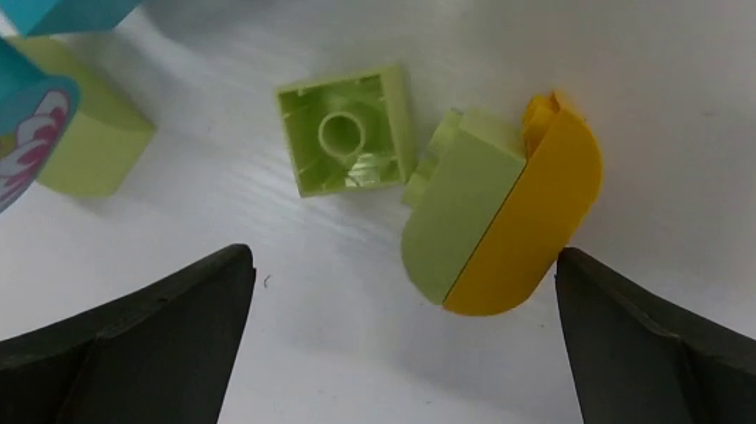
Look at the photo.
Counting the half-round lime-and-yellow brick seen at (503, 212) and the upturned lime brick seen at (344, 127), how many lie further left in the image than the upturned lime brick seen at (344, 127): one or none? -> none
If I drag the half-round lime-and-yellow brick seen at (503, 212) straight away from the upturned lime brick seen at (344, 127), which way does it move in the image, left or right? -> right
